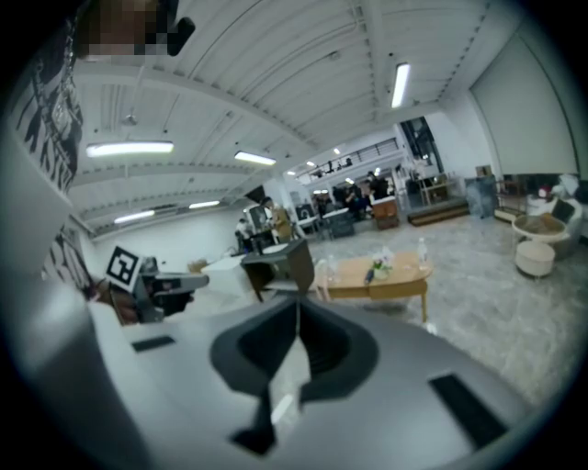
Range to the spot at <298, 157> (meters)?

4.13 meters

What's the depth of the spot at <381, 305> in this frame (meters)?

1.14 meters

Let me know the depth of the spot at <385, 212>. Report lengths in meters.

3.10 meters

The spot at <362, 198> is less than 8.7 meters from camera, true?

yes

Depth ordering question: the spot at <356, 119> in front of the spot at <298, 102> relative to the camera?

no

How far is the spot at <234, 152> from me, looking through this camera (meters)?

2.78 meters

